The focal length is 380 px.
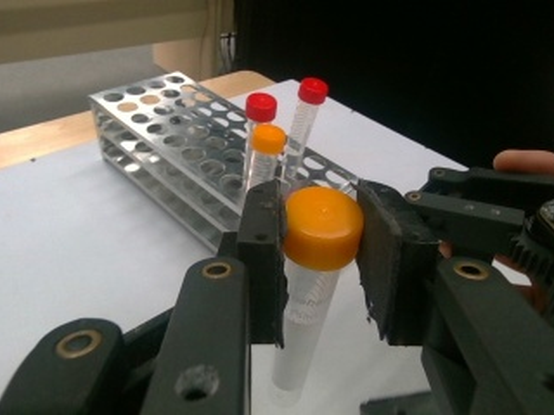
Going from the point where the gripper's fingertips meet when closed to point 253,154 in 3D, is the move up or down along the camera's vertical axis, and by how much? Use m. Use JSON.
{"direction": "up", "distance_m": 0.035}

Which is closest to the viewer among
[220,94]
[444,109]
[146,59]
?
[220,94]

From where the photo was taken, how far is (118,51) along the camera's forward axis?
7.843ft

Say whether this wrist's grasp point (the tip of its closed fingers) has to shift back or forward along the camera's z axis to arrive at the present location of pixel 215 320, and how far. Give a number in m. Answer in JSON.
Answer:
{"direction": "back", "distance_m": 0.053}

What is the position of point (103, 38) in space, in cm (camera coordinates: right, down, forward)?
(-68.3, -66.4, 147.3)

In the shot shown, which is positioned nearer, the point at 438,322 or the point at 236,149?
the point at 438,322

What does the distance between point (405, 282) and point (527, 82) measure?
1.042 m

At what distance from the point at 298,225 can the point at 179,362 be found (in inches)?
2.14

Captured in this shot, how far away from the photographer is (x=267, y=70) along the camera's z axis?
155.2cm

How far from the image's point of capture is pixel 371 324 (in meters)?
0.286

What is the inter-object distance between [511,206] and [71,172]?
1.233 feet

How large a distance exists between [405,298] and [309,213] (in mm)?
34

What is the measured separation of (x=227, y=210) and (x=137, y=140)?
4.87 inches

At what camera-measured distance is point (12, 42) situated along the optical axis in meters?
1.282

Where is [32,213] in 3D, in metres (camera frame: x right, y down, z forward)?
(-0.214, 0.005, 0.328)

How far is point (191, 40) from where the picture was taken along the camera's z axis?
5.934ft

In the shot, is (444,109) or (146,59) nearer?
(444,109)

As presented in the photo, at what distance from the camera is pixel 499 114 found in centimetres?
96.0

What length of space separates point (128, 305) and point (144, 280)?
0.023 metres

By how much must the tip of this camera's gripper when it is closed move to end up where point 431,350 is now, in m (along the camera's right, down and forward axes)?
(0.021, 0.027, -0.036)

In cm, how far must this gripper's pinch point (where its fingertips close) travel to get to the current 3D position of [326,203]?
0.6

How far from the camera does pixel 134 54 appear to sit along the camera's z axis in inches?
93.81

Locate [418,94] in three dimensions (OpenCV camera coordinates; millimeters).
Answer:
(419, -337, 1108)

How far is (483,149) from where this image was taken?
1022mm

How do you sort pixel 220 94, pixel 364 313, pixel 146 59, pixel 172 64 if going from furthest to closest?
pixel 146 59
pixel 172 64
pixel 220 94
pixel 364 313

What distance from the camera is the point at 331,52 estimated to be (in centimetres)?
129.1

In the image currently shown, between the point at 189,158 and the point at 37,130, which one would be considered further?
the point at 37,130
